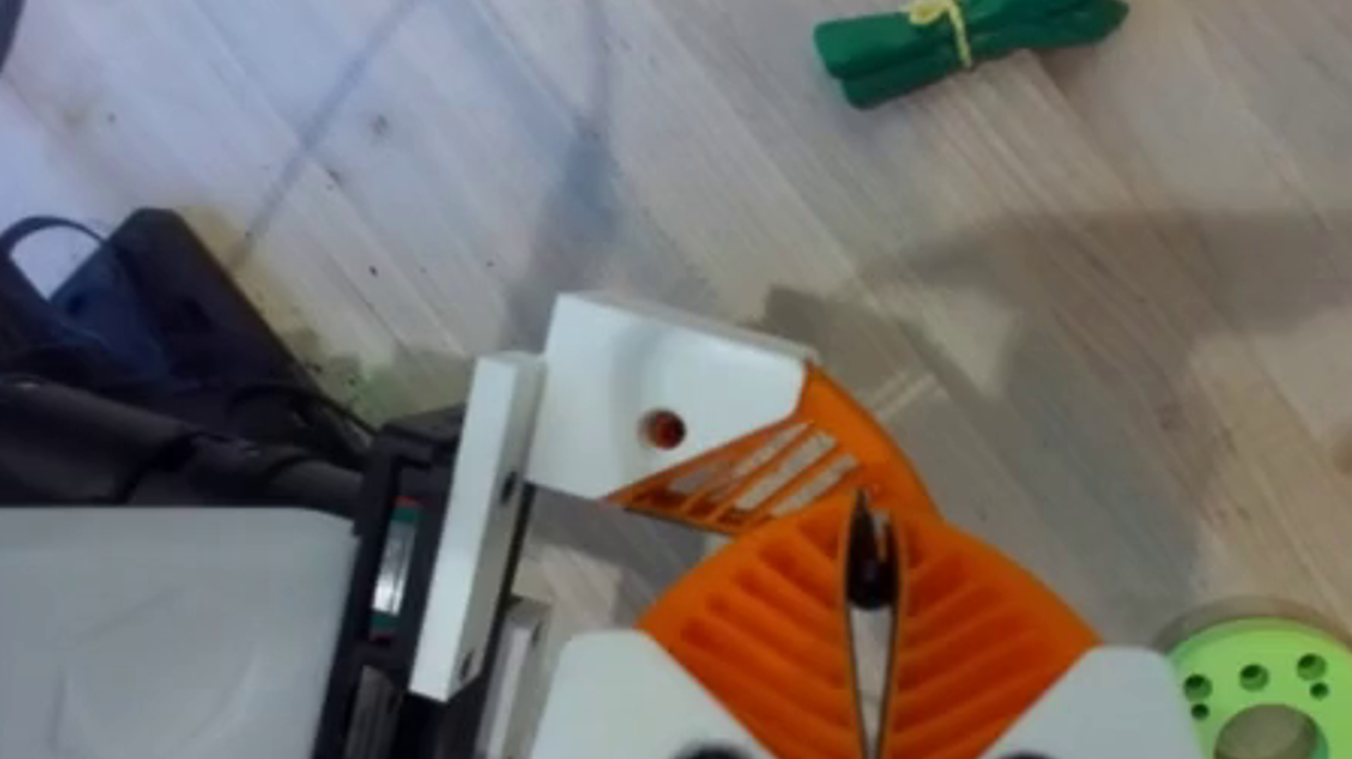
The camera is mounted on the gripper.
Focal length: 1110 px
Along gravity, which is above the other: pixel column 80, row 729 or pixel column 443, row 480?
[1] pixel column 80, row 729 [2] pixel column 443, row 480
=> 1
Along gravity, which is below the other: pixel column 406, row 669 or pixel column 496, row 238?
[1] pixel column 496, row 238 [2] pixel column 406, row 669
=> 1
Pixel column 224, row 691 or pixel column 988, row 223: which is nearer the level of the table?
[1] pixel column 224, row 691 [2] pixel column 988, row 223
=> 2
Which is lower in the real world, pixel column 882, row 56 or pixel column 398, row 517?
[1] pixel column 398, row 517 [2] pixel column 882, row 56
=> 2
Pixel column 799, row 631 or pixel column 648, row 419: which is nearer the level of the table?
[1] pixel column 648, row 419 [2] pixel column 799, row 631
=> 1
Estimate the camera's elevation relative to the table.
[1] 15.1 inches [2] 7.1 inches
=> 1
